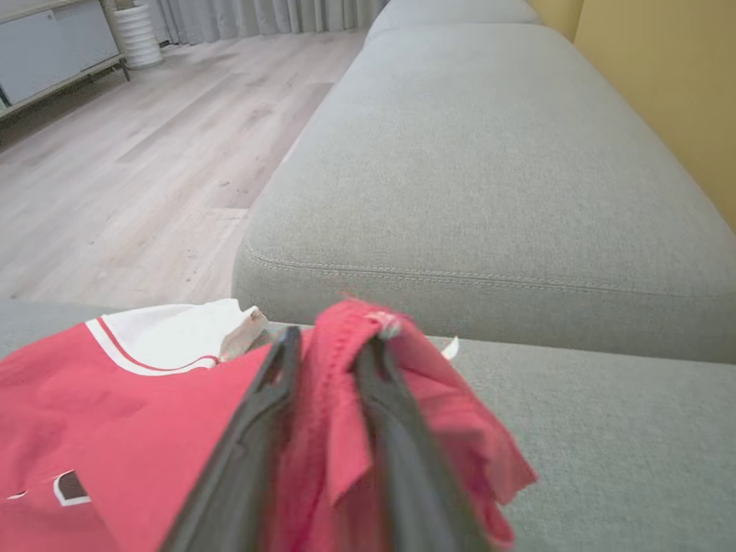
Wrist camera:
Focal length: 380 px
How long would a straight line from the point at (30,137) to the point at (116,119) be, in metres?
0.446 metres
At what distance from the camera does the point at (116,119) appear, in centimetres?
183.4 centimetres
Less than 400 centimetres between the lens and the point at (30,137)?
yes
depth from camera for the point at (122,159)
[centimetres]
145.6 centimetres
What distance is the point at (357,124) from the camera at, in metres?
0.610 metres
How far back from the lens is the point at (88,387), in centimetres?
22.6 centimetres
